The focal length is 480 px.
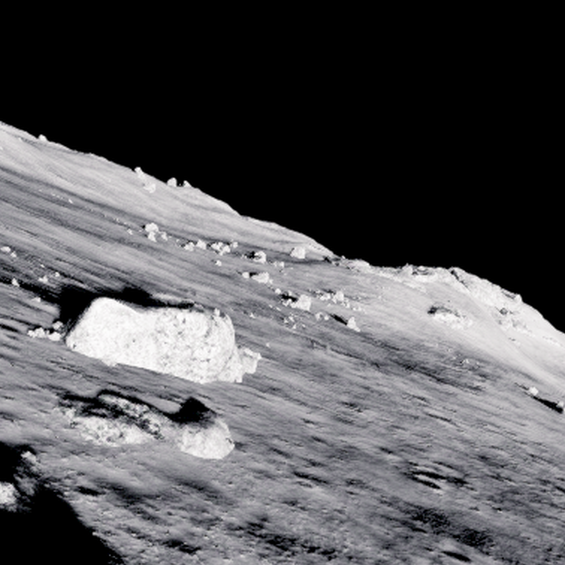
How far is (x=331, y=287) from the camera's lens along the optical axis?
3097 inches

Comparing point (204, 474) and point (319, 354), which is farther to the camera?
point (319, 354)

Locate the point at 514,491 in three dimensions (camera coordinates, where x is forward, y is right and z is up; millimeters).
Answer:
(18777, 8782, -8105)

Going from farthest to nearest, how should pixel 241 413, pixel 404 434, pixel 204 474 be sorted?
pixel 404 434 > pixel 241 413 > pixel 204 474

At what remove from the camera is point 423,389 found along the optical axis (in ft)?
109

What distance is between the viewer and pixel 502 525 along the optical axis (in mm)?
14805

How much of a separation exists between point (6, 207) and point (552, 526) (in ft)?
119

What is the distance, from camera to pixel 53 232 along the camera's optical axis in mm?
31817

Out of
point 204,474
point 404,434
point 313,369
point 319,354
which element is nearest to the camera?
point 204,474

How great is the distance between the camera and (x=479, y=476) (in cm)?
1884

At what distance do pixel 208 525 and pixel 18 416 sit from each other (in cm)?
413

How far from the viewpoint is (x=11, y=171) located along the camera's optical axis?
7204 centimetres

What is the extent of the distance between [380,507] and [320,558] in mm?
4036

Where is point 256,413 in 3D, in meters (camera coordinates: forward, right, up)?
(14.80, -0.86, -4.21)

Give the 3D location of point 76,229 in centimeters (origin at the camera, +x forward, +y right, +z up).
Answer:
(3814, -1691, 422)

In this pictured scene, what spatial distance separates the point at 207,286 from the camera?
38.9m

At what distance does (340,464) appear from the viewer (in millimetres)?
13756

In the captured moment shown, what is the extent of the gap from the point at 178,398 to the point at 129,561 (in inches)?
273

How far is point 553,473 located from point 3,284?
26.1m

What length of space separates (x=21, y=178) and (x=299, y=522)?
69.4 metres

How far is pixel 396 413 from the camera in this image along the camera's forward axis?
77.2 feet

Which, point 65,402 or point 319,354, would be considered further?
point 319,354

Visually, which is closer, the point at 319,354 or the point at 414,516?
the point at 414,516
